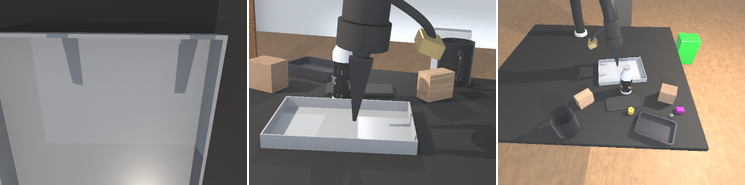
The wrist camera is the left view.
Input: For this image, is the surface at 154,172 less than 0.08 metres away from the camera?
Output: No
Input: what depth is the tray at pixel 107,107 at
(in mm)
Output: 169
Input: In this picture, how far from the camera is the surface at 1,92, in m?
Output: 0.173
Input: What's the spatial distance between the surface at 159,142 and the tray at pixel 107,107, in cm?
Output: 5.7
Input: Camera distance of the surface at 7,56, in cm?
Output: 16.1
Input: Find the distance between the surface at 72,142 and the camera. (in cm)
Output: 18.4
